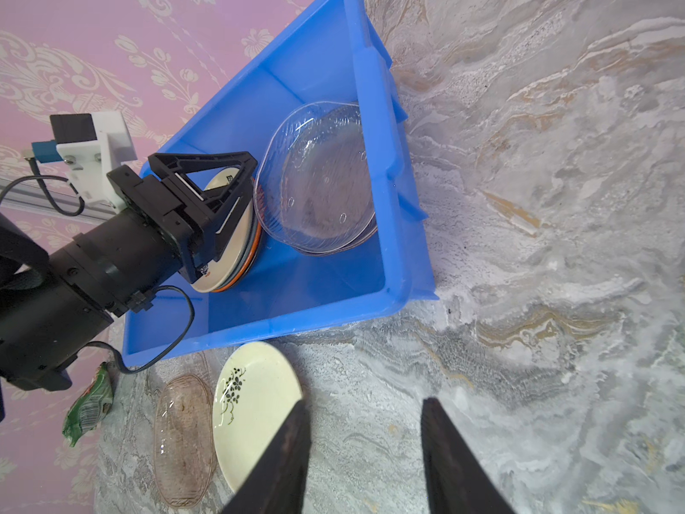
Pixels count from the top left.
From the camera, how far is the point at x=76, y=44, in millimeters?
403 millimeters

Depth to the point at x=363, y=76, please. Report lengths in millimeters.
193 millimeters

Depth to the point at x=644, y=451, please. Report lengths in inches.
6.1 inches

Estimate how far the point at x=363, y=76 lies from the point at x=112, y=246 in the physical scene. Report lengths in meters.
0.204 meters

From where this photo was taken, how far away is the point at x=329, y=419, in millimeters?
286 millimeters

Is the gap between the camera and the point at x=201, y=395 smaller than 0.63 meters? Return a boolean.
true

